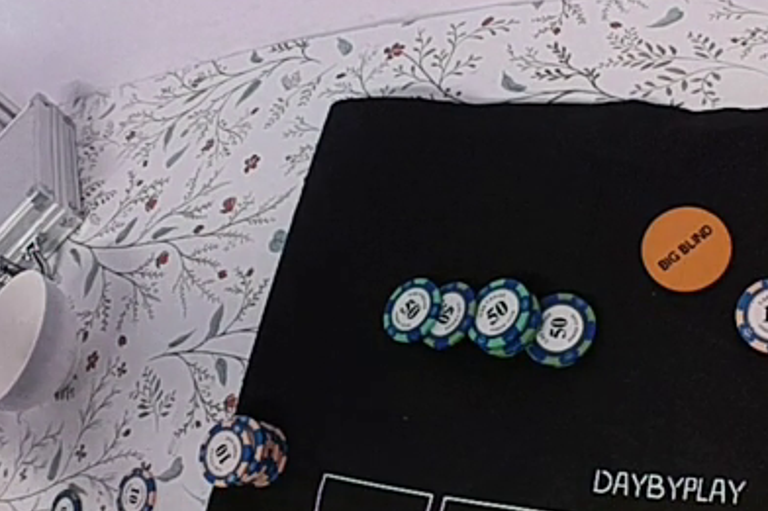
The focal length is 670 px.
With the orange Big Blind disc as the goal, is the required motion of the white bowl seen at (0, 380) to the left or to the right in the image?
Options: left | right
Answer: right
Is the orange Big Blind disc too wide for a parallel gripper with a 3 cm stroke?
Options: Yes | No
Answer: Yes
Up or down: where is the white bowl seen at (0, 380) in the image relative to the orange Big Blind disc?
Options: up | down
Answer: down
